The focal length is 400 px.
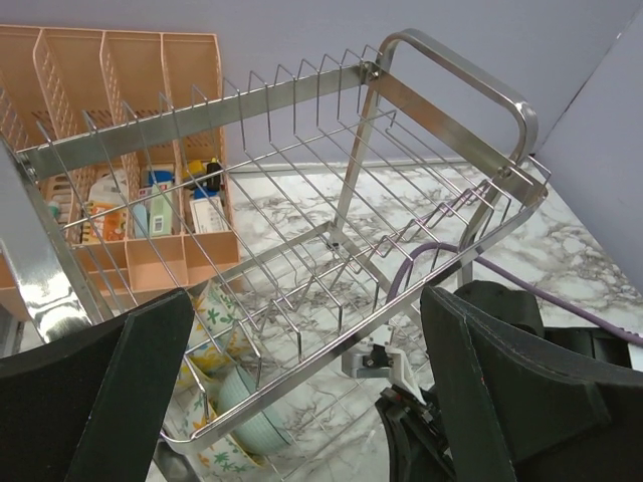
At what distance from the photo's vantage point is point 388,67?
45.1cm

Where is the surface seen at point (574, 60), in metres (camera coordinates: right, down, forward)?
(0.546, -0.407, 0.854)

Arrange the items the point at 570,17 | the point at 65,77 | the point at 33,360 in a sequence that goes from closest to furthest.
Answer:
the point at 33,360 < the point at 65,77 < the point at 570,17

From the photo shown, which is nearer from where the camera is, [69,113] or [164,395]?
[164,395]

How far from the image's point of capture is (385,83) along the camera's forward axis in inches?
17.84

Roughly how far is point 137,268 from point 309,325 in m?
0.287

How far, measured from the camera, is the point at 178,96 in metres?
0.689

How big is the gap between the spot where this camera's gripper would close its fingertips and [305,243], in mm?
591

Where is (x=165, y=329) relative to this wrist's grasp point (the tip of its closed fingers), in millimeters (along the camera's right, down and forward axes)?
(-44, 8, -23)

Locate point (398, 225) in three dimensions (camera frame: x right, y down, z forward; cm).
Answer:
(15.0, -4.3, 81.0)

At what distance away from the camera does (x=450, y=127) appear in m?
0.409

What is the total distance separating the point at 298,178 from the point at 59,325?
0.709 m

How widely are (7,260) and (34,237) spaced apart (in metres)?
0.015

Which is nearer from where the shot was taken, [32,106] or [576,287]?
[32,106]

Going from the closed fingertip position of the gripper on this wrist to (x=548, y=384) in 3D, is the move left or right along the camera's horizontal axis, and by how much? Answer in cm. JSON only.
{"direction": "right", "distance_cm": 4.4}

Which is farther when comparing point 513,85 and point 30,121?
point 513,85

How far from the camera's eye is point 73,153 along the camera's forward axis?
12.10 inches

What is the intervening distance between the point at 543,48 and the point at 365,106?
56.1 centimetres

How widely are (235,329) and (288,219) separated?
13.17 inches

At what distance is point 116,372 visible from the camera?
9.7cm

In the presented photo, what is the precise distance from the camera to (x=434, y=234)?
0.811m

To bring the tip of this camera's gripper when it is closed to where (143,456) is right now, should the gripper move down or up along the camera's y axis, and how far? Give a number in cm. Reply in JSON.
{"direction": "down", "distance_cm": 4.1}

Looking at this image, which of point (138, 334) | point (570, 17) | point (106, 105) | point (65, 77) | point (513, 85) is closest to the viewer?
point (138, 334)

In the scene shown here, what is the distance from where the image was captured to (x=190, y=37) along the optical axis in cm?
62.1

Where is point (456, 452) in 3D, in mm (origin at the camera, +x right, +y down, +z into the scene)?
(38, 59, 112)

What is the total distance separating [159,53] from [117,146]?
1.273 feet

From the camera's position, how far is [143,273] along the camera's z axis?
0.618 metres
